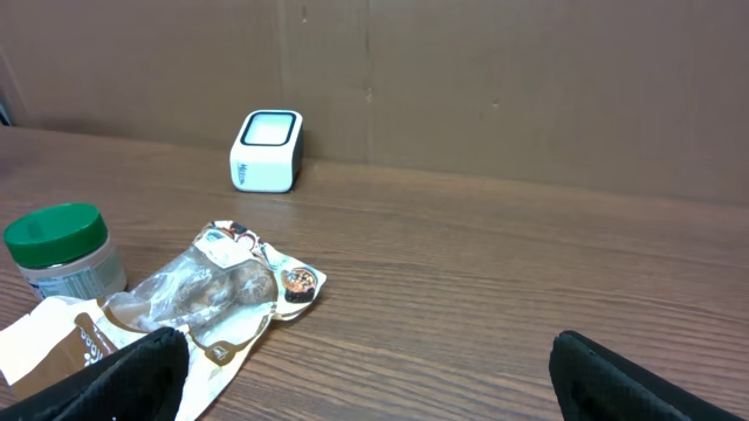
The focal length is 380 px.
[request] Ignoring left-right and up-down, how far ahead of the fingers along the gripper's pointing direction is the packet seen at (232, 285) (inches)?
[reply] 8 in ahead.
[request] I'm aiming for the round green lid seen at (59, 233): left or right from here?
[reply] Should be left.
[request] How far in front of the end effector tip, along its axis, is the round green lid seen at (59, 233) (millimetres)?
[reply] I'd say 192 mm.
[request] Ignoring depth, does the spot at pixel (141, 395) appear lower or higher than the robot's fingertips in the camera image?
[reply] The spot at pixel (141, 395) is lower in the camera image.
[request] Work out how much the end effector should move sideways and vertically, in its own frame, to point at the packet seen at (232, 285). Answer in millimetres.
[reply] To line the gripper up with the packet seen at (232, 285) in its own frame, it should move 121 mm to the left and 126 mm down.
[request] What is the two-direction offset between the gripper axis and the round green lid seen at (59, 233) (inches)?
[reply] Go 10 in to the left and 3 in down.
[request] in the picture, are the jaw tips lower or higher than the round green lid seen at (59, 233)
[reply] In the picture, the jaw tips appear lower than the round green lid seen at (59, 233).
